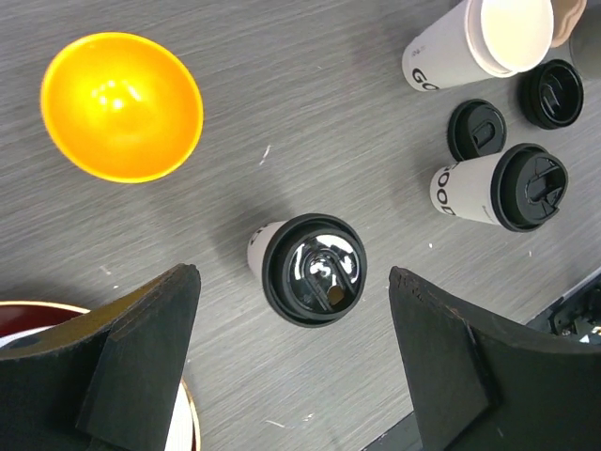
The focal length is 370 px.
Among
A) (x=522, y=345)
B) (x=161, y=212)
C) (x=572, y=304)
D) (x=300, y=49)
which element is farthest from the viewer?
(x=572, y=304)

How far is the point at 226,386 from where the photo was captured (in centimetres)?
38.2

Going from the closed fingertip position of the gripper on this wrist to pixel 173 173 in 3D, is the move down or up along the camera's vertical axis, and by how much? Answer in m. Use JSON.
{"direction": "up", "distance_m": 0.069}

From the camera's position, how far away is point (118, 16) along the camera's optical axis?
32.2cm

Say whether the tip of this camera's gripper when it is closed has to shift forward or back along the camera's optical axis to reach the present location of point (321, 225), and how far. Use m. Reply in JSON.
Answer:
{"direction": "forward", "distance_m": 0.131}

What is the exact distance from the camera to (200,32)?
348 mm

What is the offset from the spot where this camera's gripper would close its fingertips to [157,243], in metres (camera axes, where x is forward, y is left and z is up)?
(0.198, 0.133, 0.003)

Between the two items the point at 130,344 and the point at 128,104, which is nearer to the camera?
the point at 130,344

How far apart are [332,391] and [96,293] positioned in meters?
0.277

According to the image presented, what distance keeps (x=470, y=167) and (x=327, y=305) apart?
0.241 meters

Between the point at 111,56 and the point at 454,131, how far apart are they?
38.0cm

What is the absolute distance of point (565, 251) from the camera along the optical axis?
567mm

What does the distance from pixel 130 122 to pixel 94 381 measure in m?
0.291

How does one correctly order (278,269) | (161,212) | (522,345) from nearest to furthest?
1. (522,345)
2. (278,269)
3. (161,212)

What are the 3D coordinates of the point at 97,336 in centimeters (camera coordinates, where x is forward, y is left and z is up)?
(7.7, 4.3, -2.3)

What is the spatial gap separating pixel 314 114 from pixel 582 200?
47.1 centimetres

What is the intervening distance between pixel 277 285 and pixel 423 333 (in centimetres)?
16.9

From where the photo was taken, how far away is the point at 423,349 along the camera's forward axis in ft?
0.358

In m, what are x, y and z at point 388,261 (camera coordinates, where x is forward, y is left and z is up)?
(0.445, -0.105, -0.041)

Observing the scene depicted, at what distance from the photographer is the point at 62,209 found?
0.316m

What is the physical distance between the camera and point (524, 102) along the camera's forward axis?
49.3 cm

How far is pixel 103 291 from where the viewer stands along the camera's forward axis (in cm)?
33.3

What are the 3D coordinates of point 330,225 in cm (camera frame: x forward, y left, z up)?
(28.6, -2.2, 0.1)

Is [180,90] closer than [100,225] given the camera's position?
Yes

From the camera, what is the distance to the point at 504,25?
1.047 feet

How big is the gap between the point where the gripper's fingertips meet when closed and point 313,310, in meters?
0.133

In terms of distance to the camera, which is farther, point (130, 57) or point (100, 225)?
point (100, 225)
